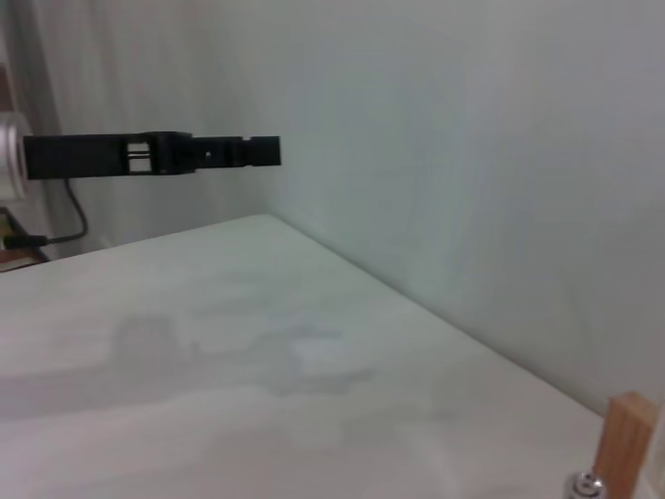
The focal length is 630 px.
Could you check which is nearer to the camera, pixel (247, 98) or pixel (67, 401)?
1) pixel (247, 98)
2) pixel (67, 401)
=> 2)
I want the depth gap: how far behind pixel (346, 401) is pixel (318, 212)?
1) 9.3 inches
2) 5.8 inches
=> 1)
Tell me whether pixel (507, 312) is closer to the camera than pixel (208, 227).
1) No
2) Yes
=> 2)
